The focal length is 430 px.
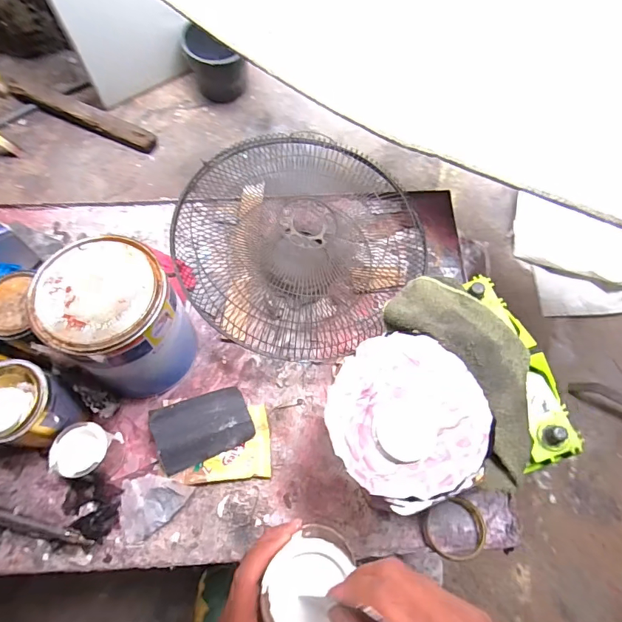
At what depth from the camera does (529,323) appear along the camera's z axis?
153.0 centimetres

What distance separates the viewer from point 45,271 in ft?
1.745

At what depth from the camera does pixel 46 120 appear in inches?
72.50

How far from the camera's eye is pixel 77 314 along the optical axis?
1.674 ft

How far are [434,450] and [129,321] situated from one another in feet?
1.214

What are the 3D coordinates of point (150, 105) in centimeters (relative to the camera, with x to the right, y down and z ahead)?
(-71.9, -92.0, 190.7)

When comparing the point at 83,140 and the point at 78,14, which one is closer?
the point at 78,14

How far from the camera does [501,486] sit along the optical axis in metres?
0.445

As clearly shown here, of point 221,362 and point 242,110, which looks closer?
point 221,362

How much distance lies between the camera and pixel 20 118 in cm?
183.7

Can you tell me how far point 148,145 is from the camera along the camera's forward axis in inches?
68.66

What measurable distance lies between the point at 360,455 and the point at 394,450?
0.111 ft

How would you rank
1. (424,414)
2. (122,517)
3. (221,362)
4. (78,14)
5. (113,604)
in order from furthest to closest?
(78,14), (113,604), (221,362), (122,517), (424,414)

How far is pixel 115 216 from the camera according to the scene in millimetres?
813

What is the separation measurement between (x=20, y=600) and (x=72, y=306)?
110.5 cm

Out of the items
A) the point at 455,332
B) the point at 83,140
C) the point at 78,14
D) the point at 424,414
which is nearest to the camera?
the point at 424,414

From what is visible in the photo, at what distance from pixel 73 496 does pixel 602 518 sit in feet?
4.612

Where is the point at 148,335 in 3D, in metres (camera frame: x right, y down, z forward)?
(-0.197, 0.029, 0.517)

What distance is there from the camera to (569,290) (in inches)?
60.53

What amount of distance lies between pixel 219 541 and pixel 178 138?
166.9 centimetres

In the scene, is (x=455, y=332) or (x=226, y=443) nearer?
(x=455, y=332)

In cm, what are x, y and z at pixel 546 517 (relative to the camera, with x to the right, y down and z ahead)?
(69.9, 61.4, 126.7)

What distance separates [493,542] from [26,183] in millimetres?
1892
